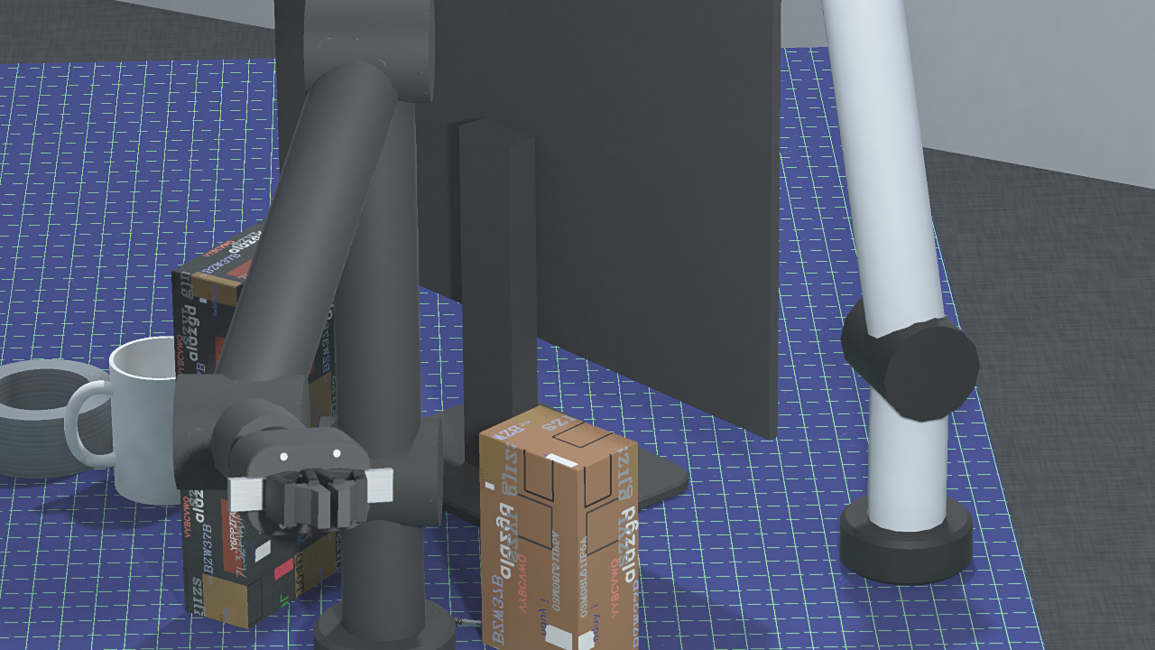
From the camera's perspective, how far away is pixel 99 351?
13.933ft

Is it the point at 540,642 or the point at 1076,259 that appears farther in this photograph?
the point at 1076,259

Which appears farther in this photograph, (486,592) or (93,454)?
(93,454)

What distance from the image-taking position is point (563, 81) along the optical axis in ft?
12.666

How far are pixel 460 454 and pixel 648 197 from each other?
1.047ft

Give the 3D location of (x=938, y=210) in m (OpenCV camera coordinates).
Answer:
(0.449, -0.142, 6.690)

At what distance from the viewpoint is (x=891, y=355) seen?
12.409 feet

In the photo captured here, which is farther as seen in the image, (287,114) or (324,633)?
(287,114)

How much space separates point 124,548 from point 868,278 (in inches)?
23.06

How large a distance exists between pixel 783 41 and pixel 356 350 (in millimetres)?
3352

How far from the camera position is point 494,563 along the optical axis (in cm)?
374.4

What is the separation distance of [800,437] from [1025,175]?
2746 mm

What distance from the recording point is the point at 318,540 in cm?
385.4

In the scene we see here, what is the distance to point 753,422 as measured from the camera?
12.487 feet

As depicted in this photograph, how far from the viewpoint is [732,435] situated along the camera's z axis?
409.4cm

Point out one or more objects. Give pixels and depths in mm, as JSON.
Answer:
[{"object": "box", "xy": [559, 534], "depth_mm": 3688}]

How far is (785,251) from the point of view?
4.423m

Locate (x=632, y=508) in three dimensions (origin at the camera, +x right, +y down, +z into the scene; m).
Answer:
(0.038, 0.127, 3.712)
